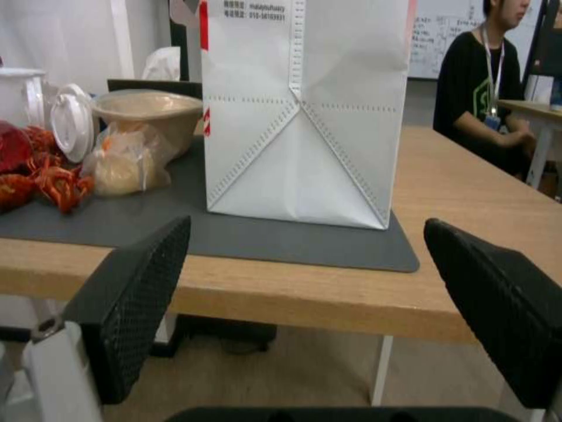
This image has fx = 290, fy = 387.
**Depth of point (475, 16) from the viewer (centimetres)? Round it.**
It's roughly 226 centimetres from the lens.

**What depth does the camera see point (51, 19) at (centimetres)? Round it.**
Estimated at 79 centimetres.

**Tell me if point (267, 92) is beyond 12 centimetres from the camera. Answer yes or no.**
Yes

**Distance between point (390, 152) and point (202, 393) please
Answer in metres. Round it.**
0.98 metres

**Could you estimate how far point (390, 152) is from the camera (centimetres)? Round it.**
Close to 27 centimetres.

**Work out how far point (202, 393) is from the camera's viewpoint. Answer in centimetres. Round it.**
100 centimetres or so.

